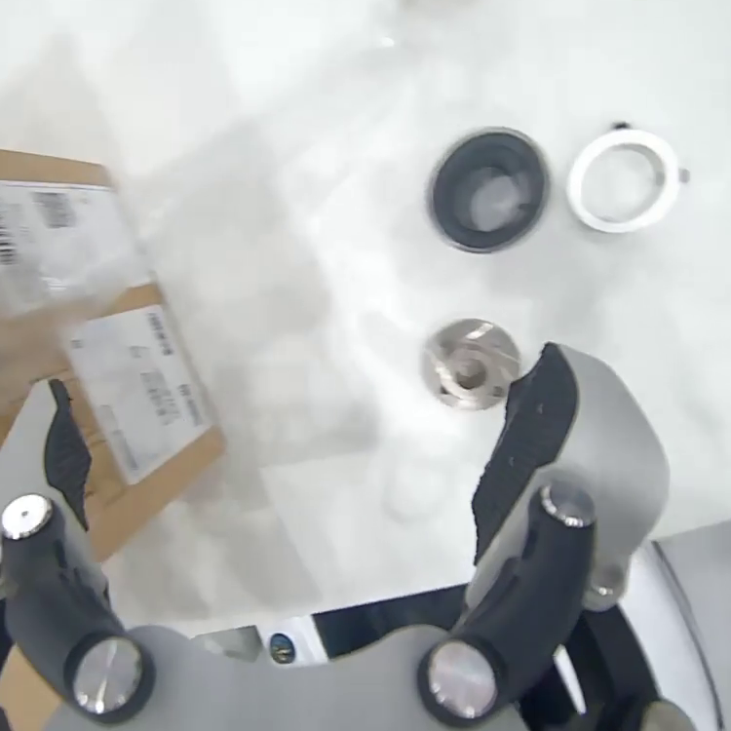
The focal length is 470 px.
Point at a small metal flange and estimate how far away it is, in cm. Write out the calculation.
Pixel: (470, 365)
Edge pixels: (423, 364), (520, 364)
Size in pixels = 520 - 423 = 97 px
True size ≈ 5.8 cm
Depth = focal length * true size / size in pixels = 470 * 5.8 / 97 = 28.1 cm
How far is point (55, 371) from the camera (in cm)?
24.9
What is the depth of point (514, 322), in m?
0.268
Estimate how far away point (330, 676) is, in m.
0.058
